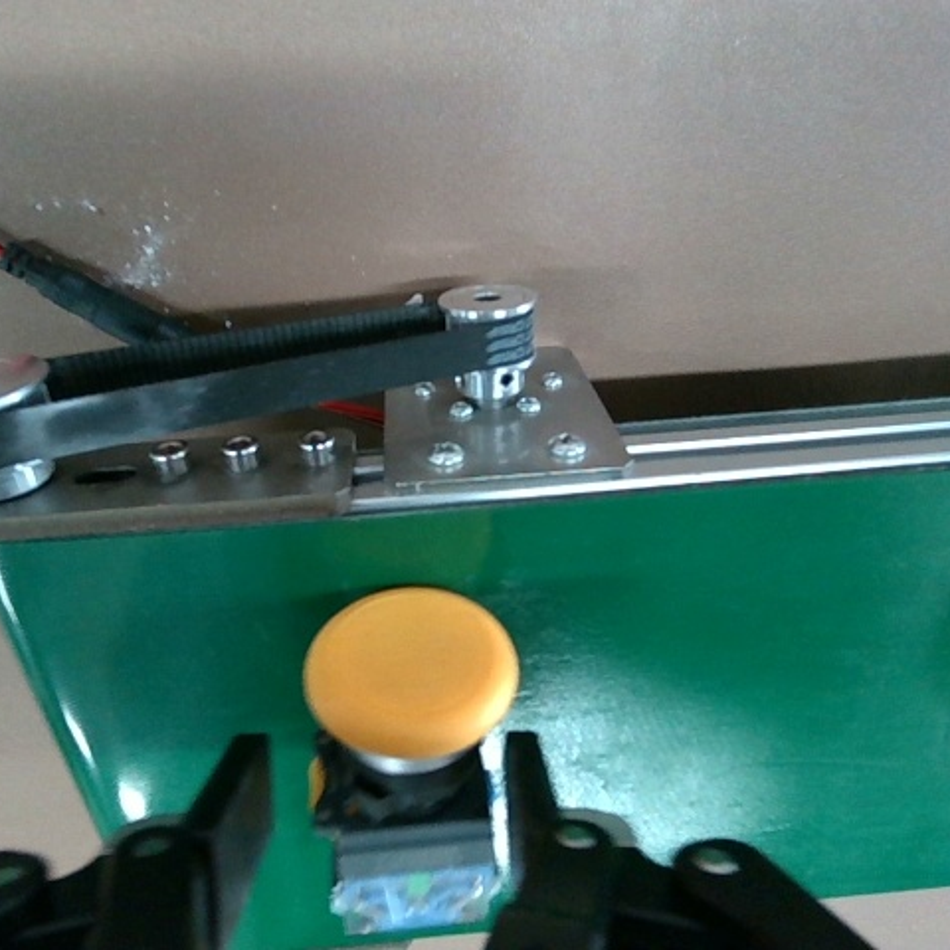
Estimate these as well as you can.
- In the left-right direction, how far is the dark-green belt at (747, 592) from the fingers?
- right: 3.0 inches
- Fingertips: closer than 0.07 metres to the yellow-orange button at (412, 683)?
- yes
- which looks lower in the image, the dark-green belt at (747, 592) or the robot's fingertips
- the robot's fingertips
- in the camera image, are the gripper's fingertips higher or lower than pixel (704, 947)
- higher
